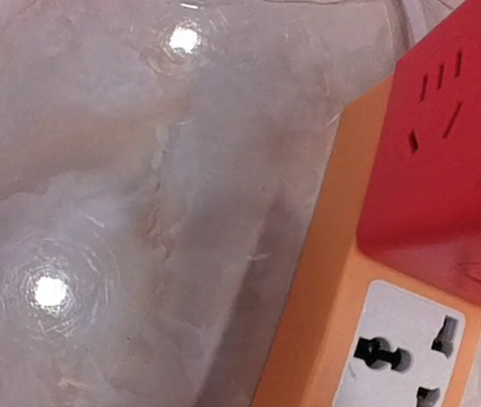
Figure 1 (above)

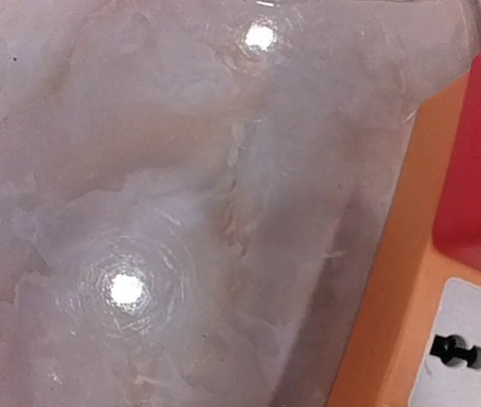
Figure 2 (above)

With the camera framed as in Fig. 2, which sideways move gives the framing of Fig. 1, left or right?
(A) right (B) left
A
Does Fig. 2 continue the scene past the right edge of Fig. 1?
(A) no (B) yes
A
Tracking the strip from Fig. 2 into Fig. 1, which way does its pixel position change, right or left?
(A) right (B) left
B
